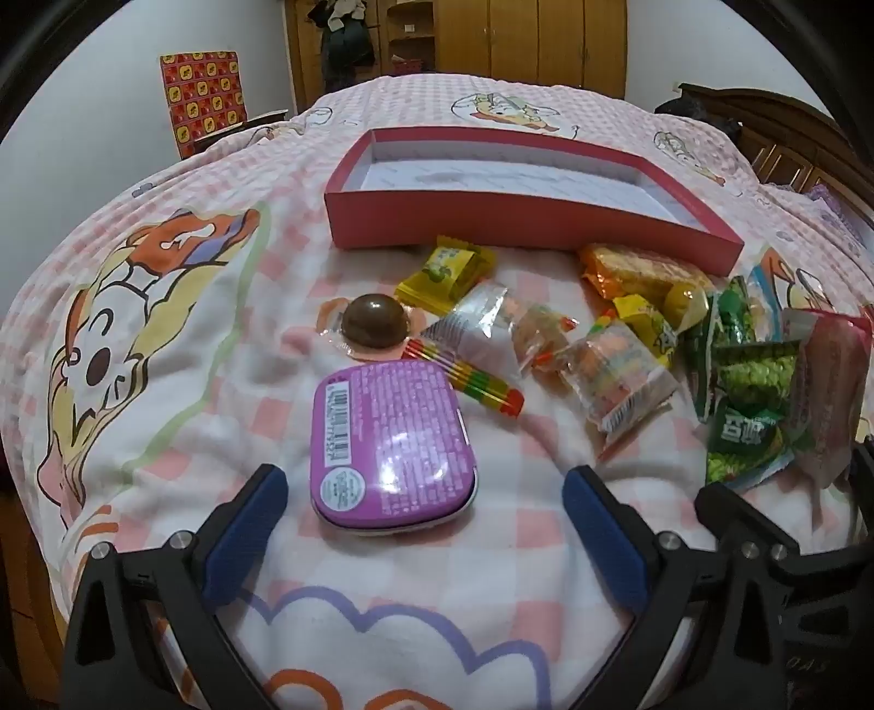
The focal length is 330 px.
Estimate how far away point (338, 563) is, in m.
0.078
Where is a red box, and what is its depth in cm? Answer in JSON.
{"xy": [511, 181], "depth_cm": 22.8}
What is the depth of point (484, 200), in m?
0.143
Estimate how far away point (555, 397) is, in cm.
11.6
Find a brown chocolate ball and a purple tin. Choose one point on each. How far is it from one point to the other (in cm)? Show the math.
Brown chocolate ball: pixel (375, 319), depth ≈ 13.3 cm
Purple tin: pixel (393, 464), depth ≈ 9.0 cm
Difference in the image plane ≈ 4.8 cm
Depth difference = 13.3 - 9.0 = 4.3 cm
Straight-line distance = √(difference in the image plane² + depth difference²) = √(4.8² + 4.3²) = 6.4 cm
